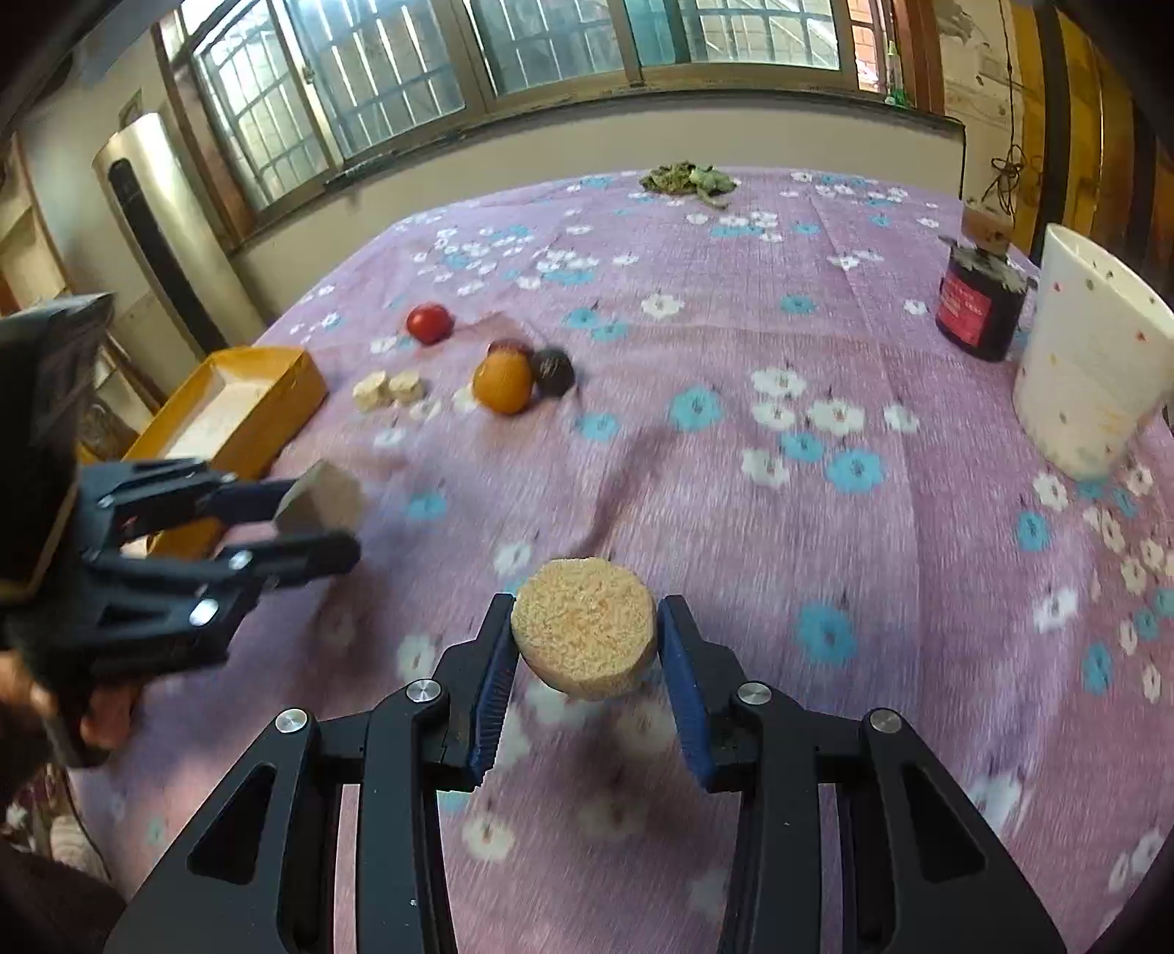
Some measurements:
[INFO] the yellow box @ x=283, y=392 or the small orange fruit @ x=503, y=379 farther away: yellow box
